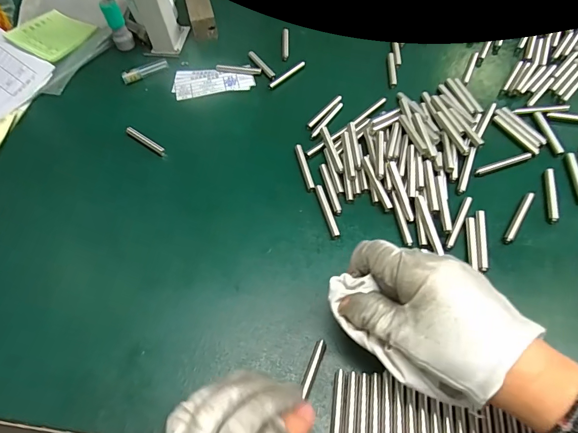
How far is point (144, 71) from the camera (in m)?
0.470
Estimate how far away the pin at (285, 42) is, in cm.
49.2
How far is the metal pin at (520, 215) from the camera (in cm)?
33.6
